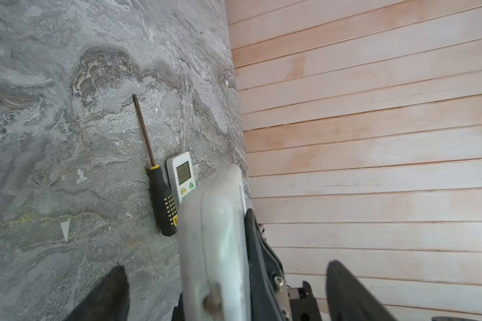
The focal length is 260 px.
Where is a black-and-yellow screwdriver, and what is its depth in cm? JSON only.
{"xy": [163, 202], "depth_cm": 36.1}
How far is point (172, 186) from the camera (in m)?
0.402
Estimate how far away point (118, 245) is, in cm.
30.8
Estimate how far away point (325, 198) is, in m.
0.746
